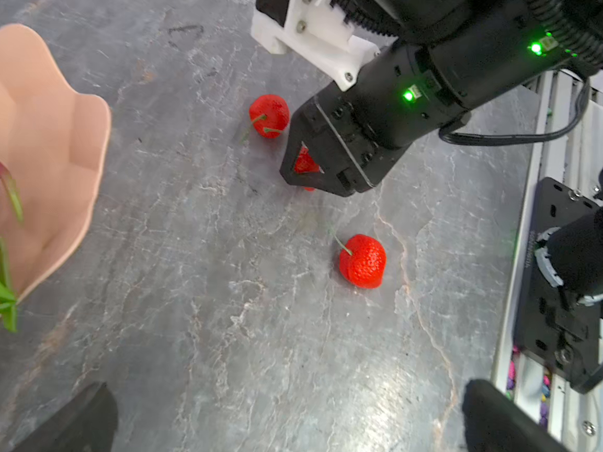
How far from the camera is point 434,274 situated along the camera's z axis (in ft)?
1.082

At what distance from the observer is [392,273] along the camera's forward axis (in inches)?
12.58

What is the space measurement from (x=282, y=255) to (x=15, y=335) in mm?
194

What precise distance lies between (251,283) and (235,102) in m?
0.181

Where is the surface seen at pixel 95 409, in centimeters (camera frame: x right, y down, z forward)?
(-5.1, 4.2, 8.6)

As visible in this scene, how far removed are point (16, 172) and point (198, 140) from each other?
147 mm

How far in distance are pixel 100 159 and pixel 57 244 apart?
2.38 inches

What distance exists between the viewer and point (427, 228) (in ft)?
1.147

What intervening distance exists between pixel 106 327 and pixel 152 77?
233mm

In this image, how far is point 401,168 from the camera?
0.374 metres

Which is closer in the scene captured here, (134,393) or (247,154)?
(134,393)

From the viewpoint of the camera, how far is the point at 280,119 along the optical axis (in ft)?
1.074

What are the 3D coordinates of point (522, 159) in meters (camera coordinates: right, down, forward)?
(0.256, -0.075, 0.425)

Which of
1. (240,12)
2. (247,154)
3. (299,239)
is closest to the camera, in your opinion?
(299,239)

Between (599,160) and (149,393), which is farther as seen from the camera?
(599,160)

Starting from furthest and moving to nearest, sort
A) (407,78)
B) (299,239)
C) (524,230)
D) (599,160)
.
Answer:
(599,160), (524,230), (299,239), (407,78)

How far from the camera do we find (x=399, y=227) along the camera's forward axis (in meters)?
0.342

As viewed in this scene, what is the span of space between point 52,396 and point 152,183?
0.522 ft

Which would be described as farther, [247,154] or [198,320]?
[247,154]

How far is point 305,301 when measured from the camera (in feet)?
0.950

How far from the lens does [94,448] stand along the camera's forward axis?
3.42 inches

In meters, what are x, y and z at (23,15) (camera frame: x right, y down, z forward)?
(-0.291, -0.206, 0.338)

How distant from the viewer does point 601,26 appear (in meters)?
0.144
